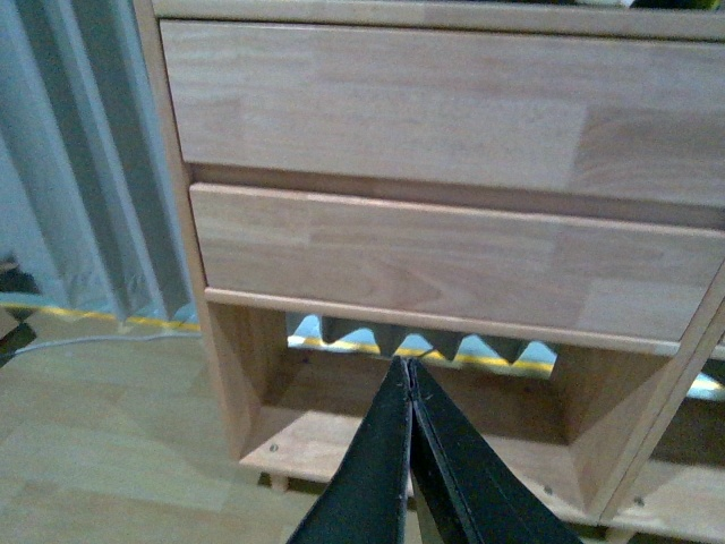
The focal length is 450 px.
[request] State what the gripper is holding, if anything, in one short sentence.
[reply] The gripper isn't holding anything.
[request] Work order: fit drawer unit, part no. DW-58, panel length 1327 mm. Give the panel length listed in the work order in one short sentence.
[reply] The panel length is 1327 mm.
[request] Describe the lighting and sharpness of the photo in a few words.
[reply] Dim and slightly blurry
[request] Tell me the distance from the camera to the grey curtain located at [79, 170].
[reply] 96.1 centimeters
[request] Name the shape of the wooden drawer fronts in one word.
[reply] Rectangular
